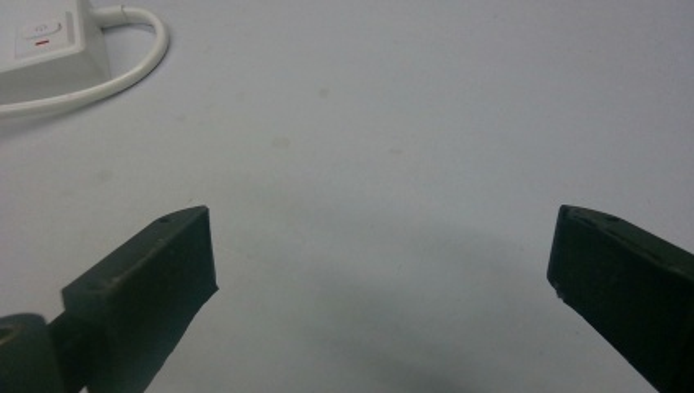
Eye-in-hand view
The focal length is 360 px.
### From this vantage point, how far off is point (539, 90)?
~200 mm.

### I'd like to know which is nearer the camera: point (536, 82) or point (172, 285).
Point (172, 285).

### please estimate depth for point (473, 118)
~189 mm.

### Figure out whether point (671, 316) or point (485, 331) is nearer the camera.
Point (671, 316).

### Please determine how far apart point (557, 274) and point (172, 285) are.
~91 mm.

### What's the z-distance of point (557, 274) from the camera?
~89 mm.

